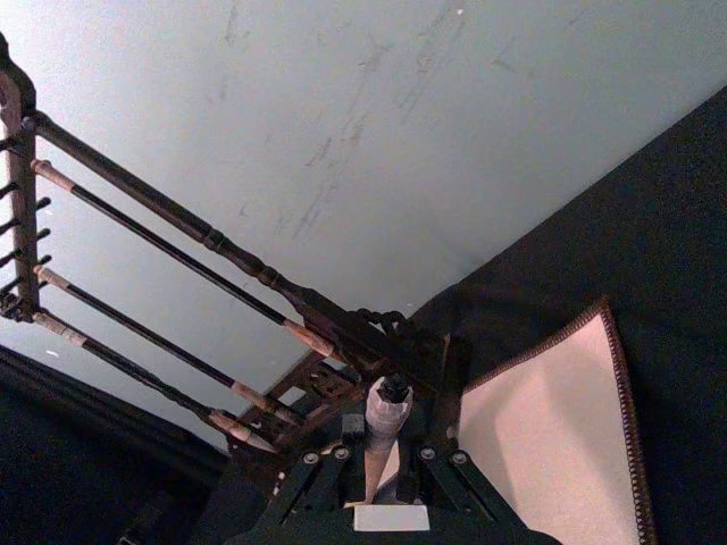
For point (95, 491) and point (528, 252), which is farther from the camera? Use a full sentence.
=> Depth comparison of point (95, 491) and point (528, 252): the farther is point (95, 491).
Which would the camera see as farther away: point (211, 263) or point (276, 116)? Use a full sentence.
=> Comparing point (211, 263) with point (276, 116), the object at greater depth is point (211, 263).
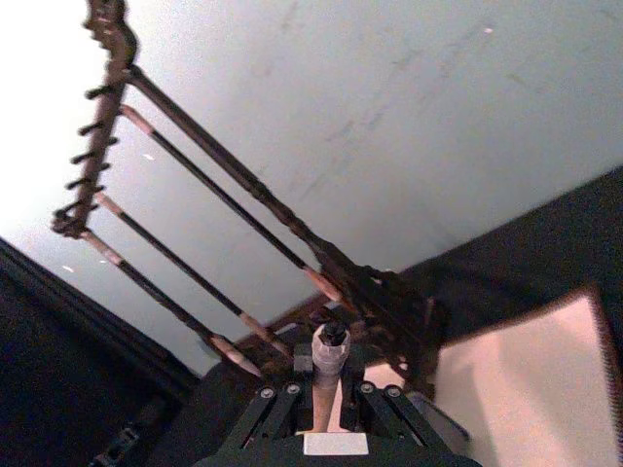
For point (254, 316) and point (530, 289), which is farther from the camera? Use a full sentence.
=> Depth comparison of point (254, 316) and point (530, 289): the farther is point (254, 316).
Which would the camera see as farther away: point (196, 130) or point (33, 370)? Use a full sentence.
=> Comparing point (196, 130) with point (33, 370), the object at greater depth is point (33, 370).
